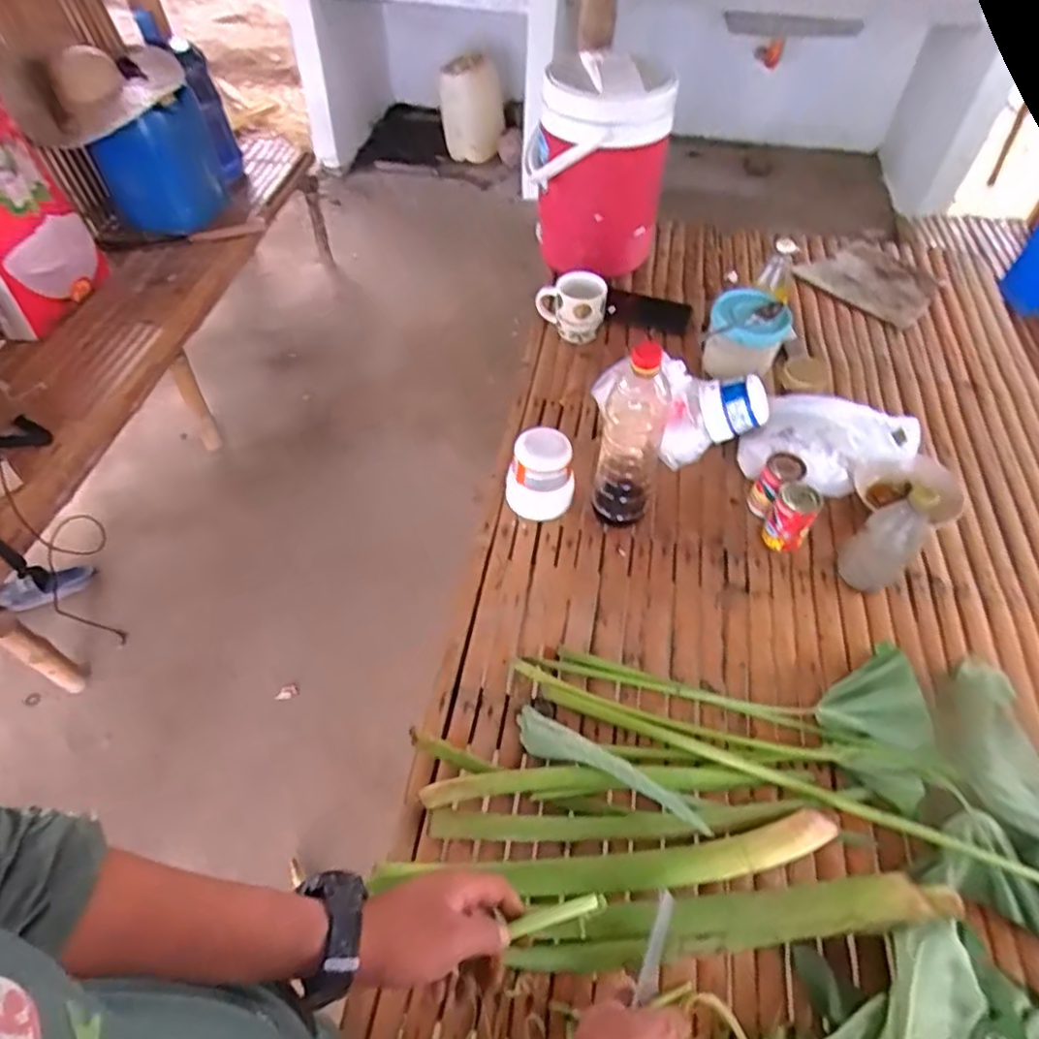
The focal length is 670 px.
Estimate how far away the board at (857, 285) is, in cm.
130.4
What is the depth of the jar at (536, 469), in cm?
92.4
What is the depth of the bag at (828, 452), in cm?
96.9
